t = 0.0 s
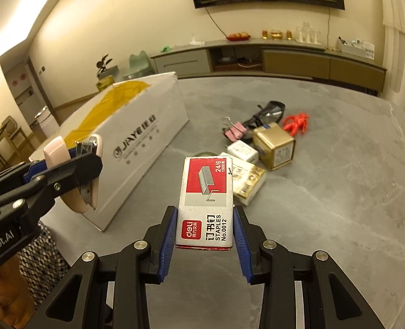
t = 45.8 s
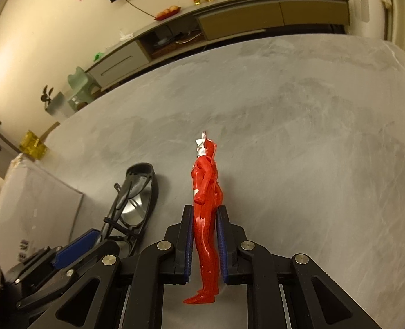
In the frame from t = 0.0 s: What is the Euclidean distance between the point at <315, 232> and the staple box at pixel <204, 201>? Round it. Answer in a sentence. The distance of the point at <315, 232> from the staple box at pixel <204, 201> is about 16cm.
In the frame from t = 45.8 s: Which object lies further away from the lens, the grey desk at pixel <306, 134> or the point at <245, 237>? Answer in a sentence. Of the grey desk at pixel <306, 134> and the point at <245, 237>, the one sitting further away is the grey desk at pixel <306, 134>.
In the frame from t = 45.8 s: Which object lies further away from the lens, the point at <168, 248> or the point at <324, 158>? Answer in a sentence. Of the point at <168, 248> and the point at <324, 158>, the more distant from the viewpoint is the point at <324, 158>.
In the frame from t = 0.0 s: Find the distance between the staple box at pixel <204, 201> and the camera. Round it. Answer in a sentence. The staple box at pixel <204, 201> appears at a camera distance of 12cm.
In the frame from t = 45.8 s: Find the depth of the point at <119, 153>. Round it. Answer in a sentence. The point at <119, 153> is at a depth of 24cm.
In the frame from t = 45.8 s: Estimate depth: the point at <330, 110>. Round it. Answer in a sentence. The point at <330, 110> sits 15cm from the camera.
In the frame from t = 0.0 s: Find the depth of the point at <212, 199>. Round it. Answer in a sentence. The camera sees the point at <212, 199> at a depth of 12cm.
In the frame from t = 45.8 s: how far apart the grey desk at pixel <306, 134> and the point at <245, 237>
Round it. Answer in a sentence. From the grey desk at pixel <306, 134> to the point at <245, 237> it is 12cm.
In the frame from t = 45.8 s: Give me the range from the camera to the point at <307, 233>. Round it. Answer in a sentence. In camera coordinates, the point at <307, 233> has a depth of 11cm.
